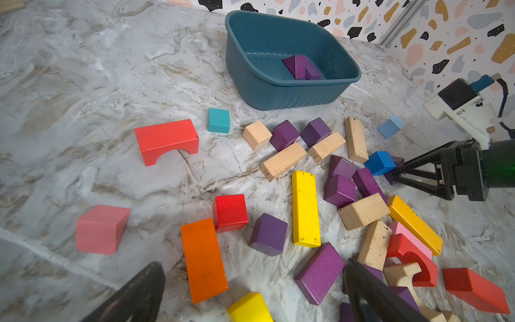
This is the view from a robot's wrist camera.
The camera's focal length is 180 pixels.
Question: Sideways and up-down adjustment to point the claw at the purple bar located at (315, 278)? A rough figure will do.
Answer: right by 6 centimetres, down by 10 centimetres

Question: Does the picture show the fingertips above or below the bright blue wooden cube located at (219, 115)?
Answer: below

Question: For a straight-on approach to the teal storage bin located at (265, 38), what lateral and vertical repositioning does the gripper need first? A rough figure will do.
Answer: right by 2 centimetres, up by 13 centimetres

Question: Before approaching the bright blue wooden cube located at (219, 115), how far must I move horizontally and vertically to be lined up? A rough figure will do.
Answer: left by 5 centimetres, up by 3 centimetres

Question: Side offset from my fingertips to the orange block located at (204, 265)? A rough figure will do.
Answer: left by 4 centimetres

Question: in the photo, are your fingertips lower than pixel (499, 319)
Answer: no

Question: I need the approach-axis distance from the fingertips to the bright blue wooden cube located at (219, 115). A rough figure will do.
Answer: 18 centimetres

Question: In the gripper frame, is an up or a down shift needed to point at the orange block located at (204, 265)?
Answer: down

